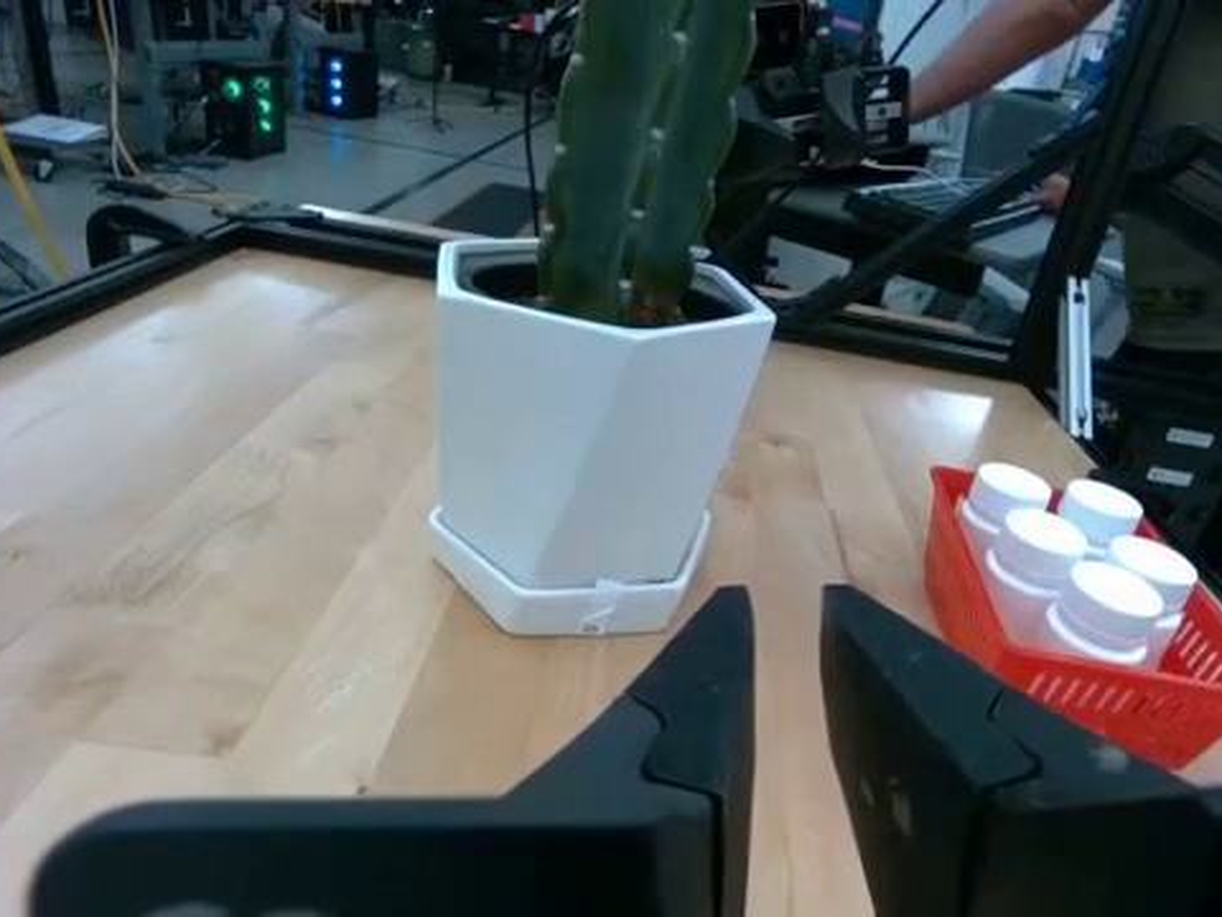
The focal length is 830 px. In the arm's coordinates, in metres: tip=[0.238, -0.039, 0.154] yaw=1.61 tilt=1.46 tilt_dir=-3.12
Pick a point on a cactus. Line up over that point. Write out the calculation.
Cactus: at (665, 49)
Where the gripper would land: below the picture
Error right in the picture ≈ -0.038 m
Error up in the picture ≈ 0.226 m
Picture right, in the arm's axes = (cos(yaw), sin(yaw)) = (cos(1.61), sin(1.61)) = (-0.039, 0.999)
Picture up, in the arm's axes = (-sin(yaw), cos(yaw)) = (-0.999, -0.039)
Move = error right * picture right + error up * picture up = -0.038 * (-0.039, 0.999) + 0.226 * (-0.999, -0.039) = (-0.224, -0.047) m
Target = tip + move = (0.238, -0.039) + (-0.224, -0.047) = (0.014, -0.086) m
Distance to move = sqrt((-0.224)^2 + (-0.047)^2) = 0.229 m
Lined up before moving (within 0.02 m)? 0.229 >= 0.02, so no
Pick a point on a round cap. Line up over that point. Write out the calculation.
Round cap: at (1039, 546)
Where the gripper would land: below the picture
Error right in the picture ≈ 0.152 m
Error up in the picture ≈ 0.210 m
Picture right, in the arm's axes = (cos(yaw), sin(yaw)) = (cos(1.61), sin(1.61)) = (-0.039, 0.999)
Picture up, in the arm's axes = (-sin(yaw), cos(yaw)) = (-0.999, -0.039)
Move = error right * picture right + error up * picture up = 0.152 * (-0.039, 0.999) + 0.210 * (-0.999, -0.039) = (-0.216, 0.144) m
Target = tip + move = (0.238, -0.039) + (-0.216, 0.144) = (0.022, 0.105) m
Distance to move = sqrt((-0.216)^2 + 0.144^2) = 0.260 m
Lined up before moving (within 0.02 m)? 0.260 >= 0.02, so no
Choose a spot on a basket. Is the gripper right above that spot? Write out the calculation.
Basket: at (1164, 711)
Where the gripper would land: below the picture
Error right in the picture ≈ 0.206 m
Error up in the picture ≈ 0.165 m
Picture right, in the arm's axes = (cos(yaw), sin(yaw)) = (cos(1.61), sin(1.61)) = (-0.039, 0.999)
Picture up, in the arm's axes = (-sin(yaw), cos(yaw)) = (-0.999, -0.039)
Move = error right * picture right + error up * picture up = 0.206 * (-0.039, 0.999) + 0.165 * (-0.999, -0.039) = (-0.173, 0.199) m
Target = tip + move = (0.238, -0.039) + (-0.173, 0.199) = (0.065, 0.160) m
Distance to move = sqrt((-0.173)^2 + 0.199^2) = 0.264 m
Lined up (within 0.02 m)? 0.264 >= 0.02, so no
